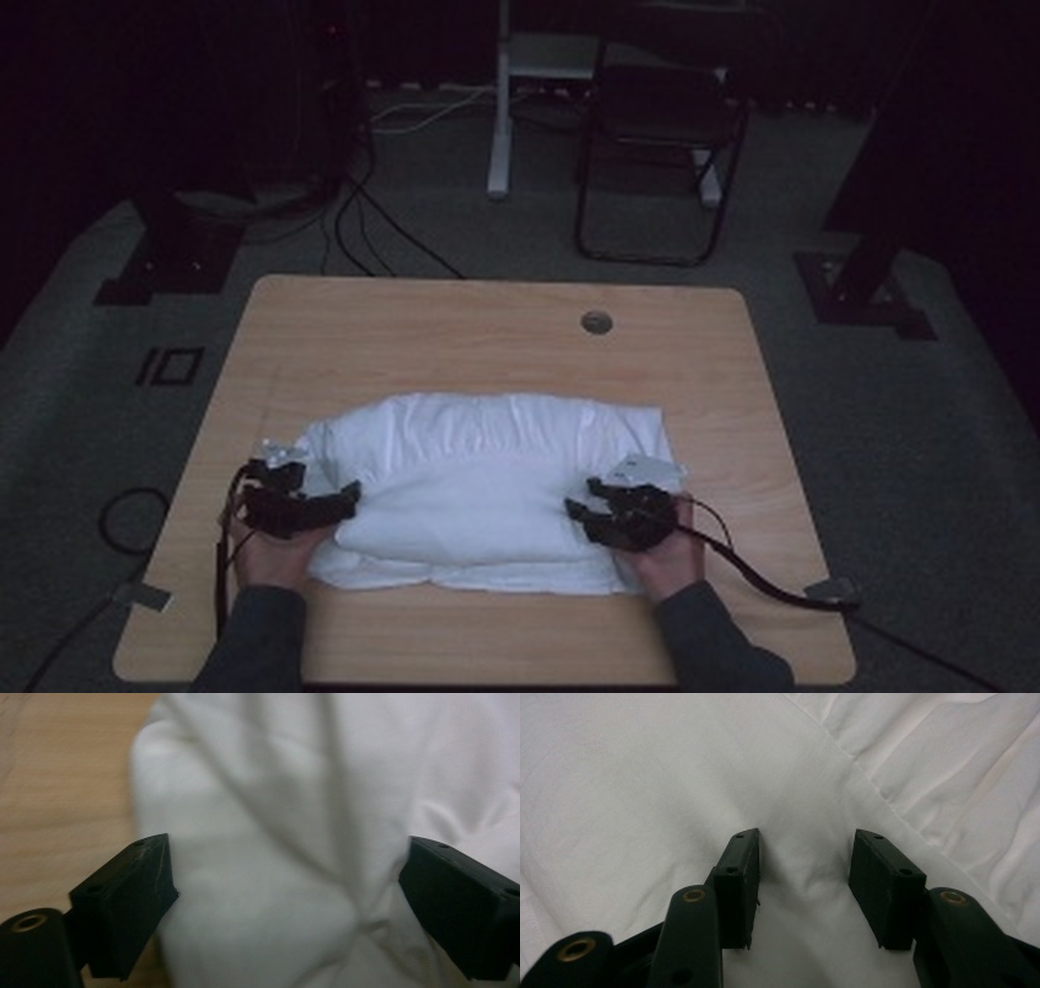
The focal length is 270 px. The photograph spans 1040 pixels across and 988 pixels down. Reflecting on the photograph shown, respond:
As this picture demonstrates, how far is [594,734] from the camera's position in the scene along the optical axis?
191 mm

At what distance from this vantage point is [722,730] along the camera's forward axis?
0.166 meters

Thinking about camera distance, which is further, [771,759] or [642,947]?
[771,759]

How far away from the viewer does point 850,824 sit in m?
0.120

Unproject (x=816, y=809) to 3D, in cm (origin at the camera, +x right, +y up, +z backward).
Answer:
(1.7, 1.4, -12.3)

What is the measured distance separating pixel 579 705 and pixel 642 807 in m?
0.121

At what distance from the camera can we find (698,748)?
164 millimetres

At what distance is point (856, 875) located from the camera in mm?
99

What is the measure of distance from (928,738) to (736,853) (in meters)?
0.140

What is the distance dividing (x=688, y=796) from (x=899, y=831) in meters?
0.113

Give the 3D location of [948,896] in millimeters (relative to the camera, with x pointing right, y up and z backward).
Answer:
(44, -15, -69)

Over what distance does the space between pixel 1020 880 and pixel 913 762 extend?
3.07 inches

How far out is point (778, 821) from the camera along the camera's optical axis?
125 millimetres

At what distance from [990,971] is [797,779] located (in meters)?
0.104

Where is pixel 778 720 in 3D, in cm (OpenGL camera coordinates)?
(-0.1, 7.3, -16.2)

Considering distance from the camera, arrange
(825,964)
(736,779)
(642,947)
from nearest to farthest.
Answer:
(642,947) < (825,964) < (736,779)

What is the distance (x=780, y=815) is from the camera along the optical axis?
12.6 cm

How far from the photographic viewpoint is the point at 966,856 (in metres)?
0.131

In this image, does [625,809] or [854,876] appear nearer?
[854,876]

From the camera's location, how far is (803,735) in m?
0.150

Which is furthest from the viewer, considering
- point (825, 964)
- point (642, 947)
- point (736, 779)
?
point (736, 779)

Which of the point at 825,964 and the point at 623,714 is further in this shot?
the point at 623,714

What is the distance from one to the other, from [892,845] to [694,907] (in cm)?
6.4
